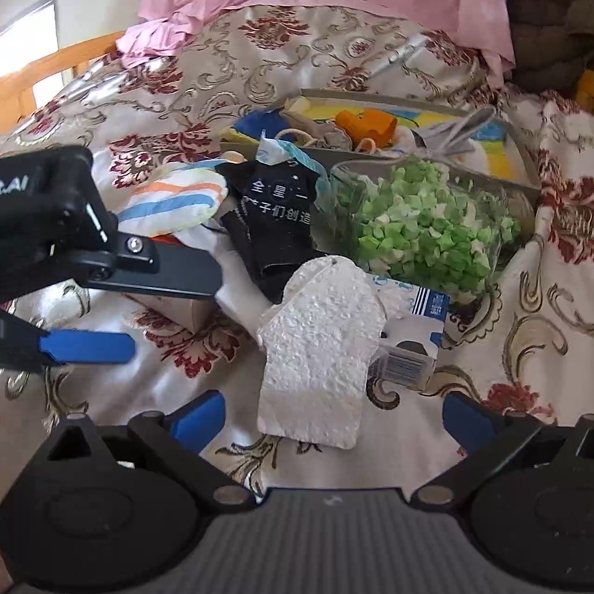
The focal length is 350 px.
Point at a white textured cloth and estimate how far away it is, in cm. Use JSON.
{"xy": [320, 354], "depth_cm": 17.7}
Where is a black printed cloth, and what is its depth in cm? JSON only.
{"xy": [278, 214], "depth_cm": 23.6}
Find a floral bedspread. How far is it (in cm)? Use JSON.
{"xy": [587, 312], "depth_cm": 23.0}
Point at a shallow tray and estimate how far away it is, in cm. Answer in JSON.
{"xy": [524, 148], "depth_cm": 37.3}
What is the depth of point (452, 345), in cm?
21.5
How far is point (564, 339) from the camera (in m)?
0.220
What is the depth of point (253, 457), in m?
0.174
